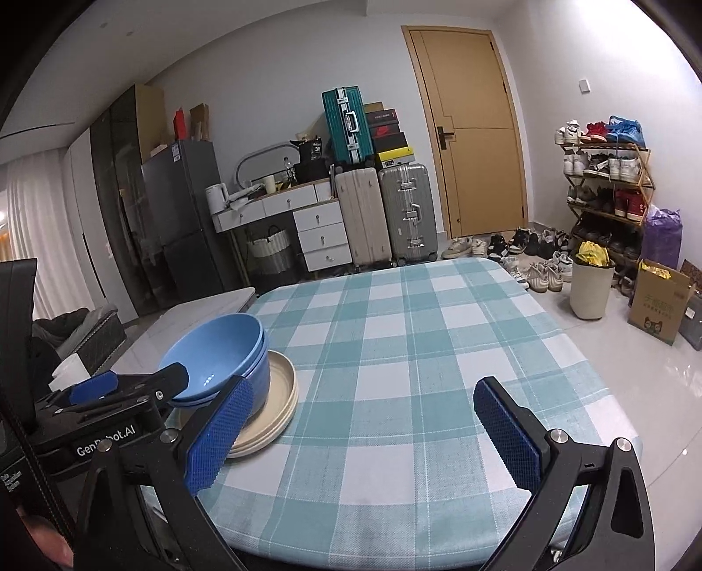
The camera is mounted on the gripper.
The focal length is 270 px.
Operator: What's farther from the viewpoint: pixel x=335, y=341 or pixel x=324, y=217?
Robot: pixel x=324, y=217
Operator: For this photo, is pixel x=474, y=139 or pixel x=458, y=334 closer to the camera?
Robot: pixel x=458, y=334
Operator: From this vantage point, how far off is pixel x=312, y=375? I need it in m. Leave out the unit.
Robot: 0.41
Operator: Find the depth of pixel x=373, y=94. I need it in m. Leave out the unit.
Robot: 1.78
